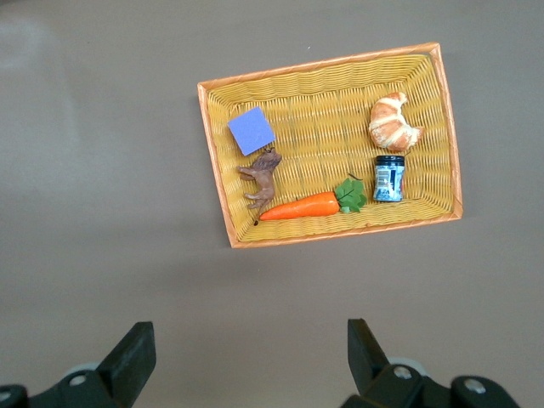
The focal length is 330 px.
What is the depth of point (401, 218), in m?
0.55
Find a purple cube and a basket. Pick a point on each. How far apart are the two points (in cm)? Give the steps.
Purple cube: pixel (250, 127), depth ≈ 53.5 cm
Basket: pixel (316, 104), depth ≈ 58.5 cm
Difference across the image ≈ 12.7 cm
Depth difference = 58.5 - 53.5 = 5.0 cm
Total distance = sqrt(difference across the image^2 + depth difference^2) = sqrt(12.7^2 + 5.0^2) = 13.6 cm
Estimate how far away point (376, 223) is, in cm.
55.5
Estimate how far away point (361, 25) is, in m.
0.57
